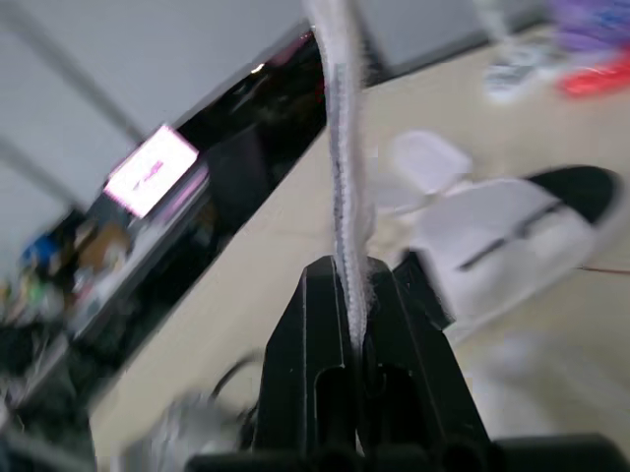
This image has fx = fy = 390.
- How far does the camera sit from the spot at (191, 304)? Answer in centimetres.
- 67.4 centimetres.
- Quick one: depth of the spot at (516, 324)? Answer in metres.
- 0.256 metres.
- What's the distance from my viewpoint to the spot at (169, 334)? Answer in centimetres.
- 64.3 centimetres.
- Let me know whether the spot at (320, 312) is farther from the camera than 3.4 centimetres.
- Yes.
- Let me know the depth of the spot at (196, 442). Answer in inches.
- 10.6 inches.
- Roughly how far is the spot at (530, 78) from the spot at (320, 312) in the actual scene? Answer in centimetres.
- 49.2 centimetres.
